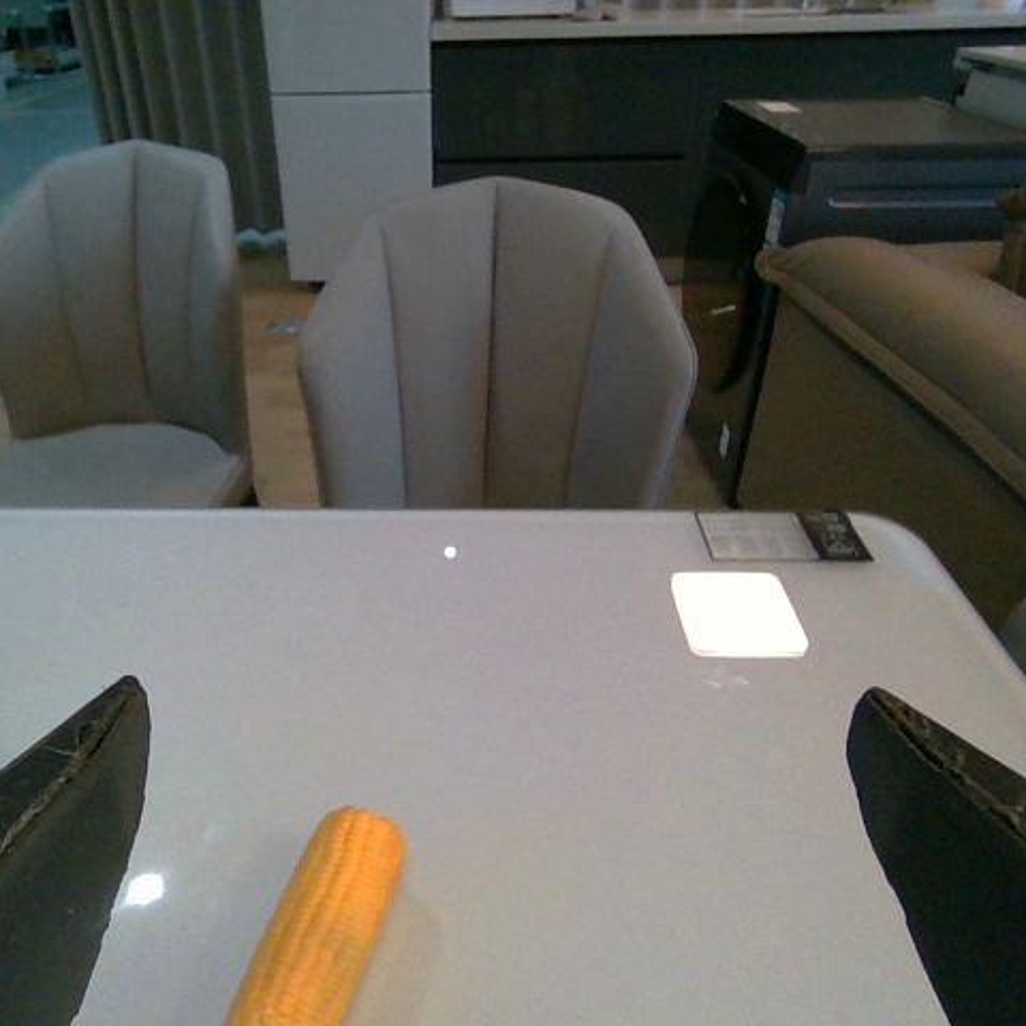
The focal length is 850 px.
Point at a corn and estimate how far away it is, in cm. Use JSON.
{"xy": [321, 935], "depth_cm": 37.6}
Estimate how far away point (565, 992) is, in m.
0.41
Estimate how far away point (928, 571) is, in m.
0.71
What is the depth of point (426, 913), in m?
0.43
